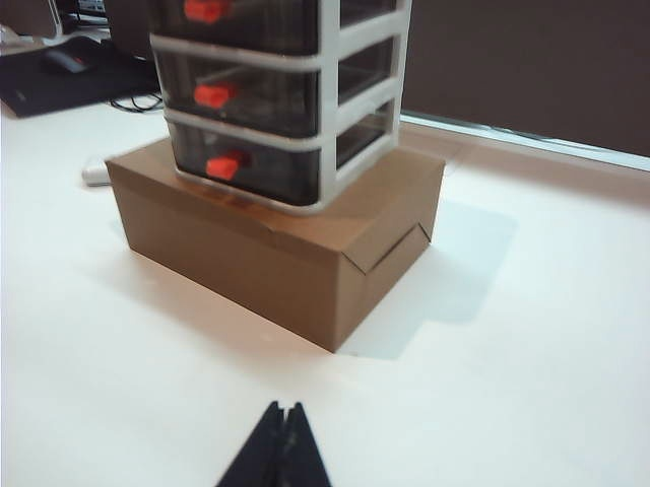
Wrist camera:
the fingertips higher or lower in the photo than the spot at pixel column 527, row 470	higher
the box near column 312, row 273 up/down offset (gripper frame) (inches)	down: 3.8
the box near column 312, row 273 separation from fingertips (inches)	8.3
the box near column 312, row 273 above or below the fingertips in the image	above
